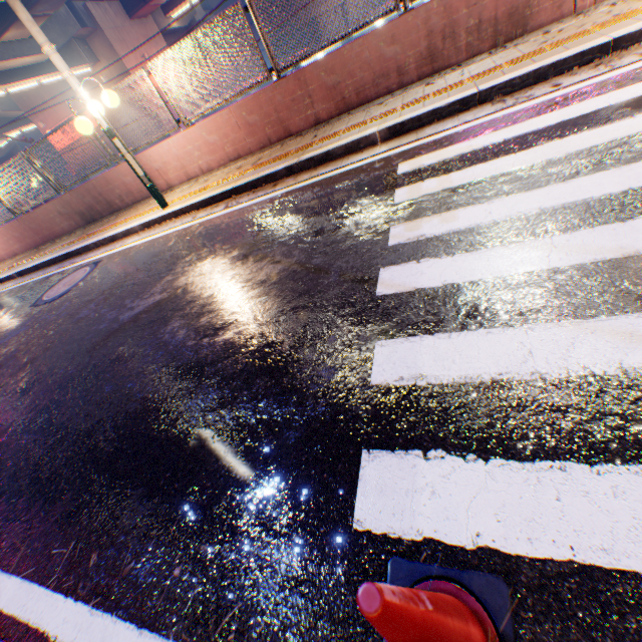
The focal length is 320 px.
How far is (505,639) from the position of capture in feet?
3.19

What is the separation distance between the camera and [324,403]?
1.89m

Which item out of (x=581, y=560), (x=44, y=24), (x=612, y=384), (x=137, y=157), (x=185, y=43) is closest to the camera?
(x=581, y=560)

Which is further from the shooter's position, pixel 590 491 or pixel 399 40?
pixel 399 40

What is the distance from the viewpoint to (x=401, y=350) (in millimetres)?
1946

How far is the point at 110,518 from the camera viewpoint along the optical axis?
192cm

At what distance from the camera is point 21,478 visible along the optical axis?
2.55 m

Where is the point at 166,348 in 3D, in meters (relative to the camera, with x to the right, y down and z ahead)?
(-1.50, 0.27, 3.11)

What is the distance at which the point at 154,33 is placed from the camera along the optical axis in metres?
26.6

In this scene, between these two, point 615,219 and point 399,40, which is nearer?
point 615,219

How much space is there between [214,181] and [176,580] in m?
7.36

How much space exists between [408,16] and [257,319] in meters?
5.89

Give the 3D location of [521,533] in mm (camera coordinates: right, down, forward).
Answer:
(715, 758, 1146)

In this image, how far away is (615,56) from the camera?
12.2 feet

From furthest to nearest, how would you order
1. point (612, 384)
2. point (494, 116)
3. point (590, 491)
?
point (494, 116) → point (612, 384) → point (590, 491)

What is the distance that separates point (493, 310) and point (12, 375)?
5.63m

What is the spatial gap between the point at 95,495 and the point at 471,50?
25.3 ft

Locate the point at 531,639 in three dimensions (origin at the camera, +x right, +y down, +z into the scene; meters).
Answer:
(0.63, 0.96, 0.97)

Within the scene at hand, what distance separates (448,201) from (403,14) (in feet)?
15.1

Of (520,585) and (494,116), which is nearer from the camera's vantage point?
(520,585)

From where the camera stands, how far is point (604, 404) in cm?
133

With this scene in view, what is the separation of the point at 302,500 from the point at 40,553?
1745 mm

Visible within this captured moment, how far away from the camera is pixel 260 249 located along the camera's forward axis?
3928 mm
